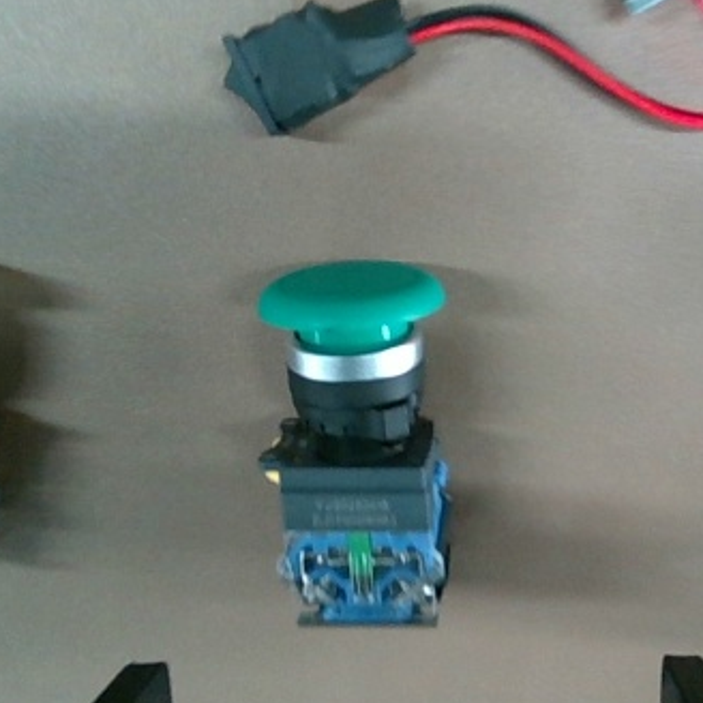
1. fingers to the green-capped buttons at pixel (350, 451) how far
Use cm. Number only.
5
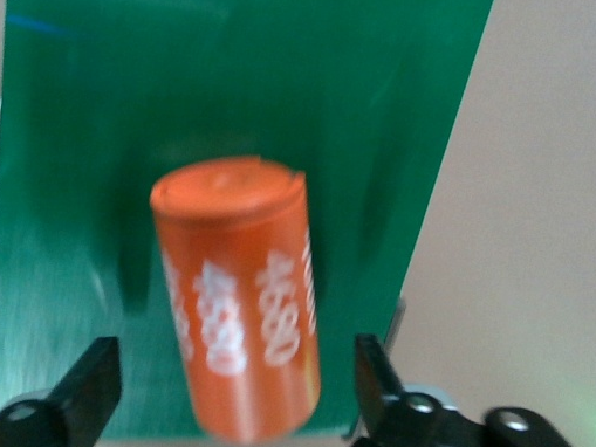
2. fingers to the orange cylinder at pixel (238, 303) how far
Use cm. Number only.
5
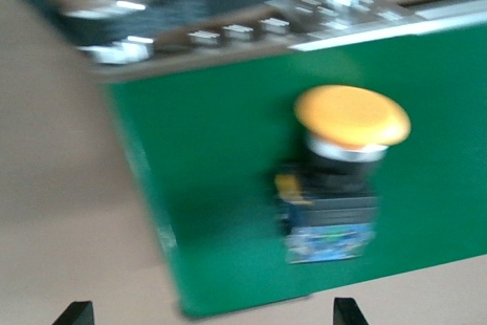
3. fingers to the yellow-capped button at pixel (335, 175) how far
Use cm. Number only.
8
